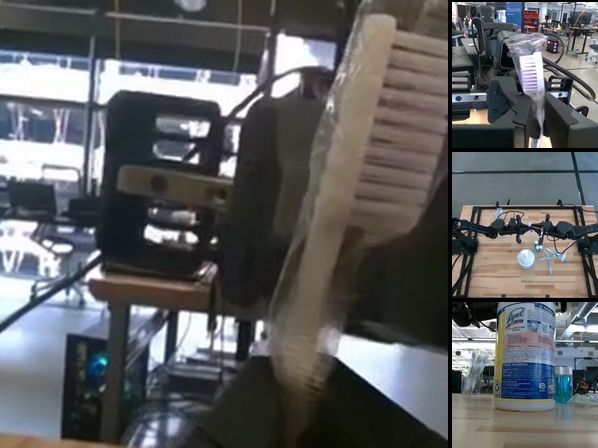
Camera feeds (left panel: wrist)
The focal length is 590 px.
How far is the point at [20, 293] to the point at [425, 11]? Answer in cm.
About 479.4 centimeters
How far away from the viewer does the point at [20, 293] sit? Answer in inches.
About 180.2 inches
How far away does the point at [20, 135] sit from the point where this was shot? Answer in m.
About 4.753 meters
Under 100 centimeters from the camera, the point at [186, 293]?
No
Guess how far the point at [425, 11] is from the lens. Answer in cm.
About 9.7 centimeters
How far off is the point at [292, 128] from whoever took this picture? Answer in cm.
About 15.3 centimeters
